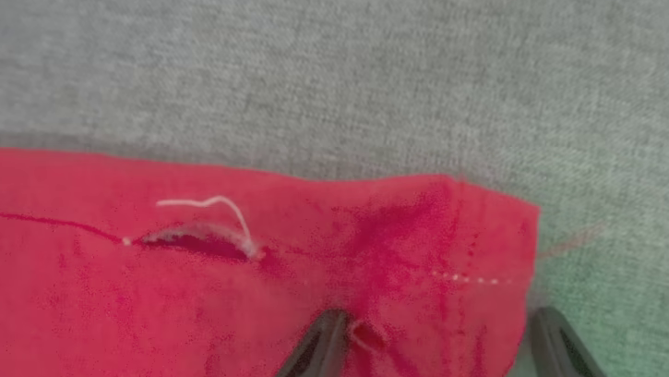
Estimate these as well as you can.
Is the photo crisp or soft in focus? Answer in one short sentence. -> The photo is soft and somewhat blurry.
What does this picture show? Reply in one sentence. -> It shows a close-up of a piece of red fabric with a gap in its seam and a loose pale thread, resting on a grey woven-looking surface near two dark gripper tips.
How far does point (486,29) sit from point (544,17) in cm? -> 1.6 centimeters
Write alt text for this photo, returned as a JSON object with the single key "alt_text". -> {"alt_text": "Red fabric with an open slit along a seam and a loose white thread, lying on a grey surface with dark gripper tips at the bottom edge."}
